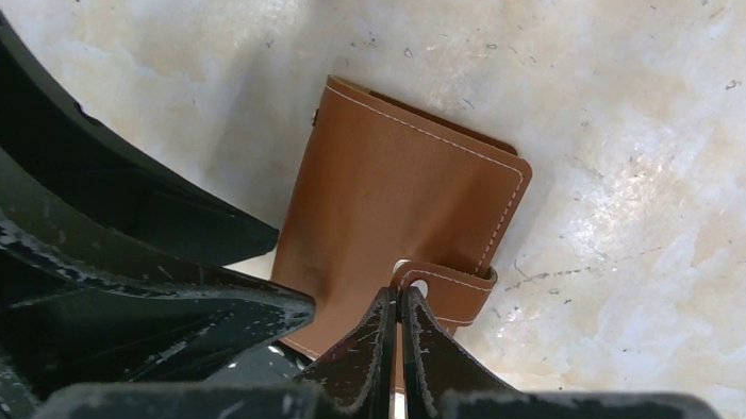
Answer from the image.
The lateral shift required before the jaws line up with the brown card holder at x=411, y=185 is 0.3 cm right.
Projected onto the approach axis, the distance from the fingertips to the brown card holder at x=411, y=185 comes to 3.4 cm.
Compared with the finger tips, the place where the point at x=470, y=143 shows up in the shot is higher.
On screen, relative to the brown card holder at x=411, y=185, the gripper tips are lower.
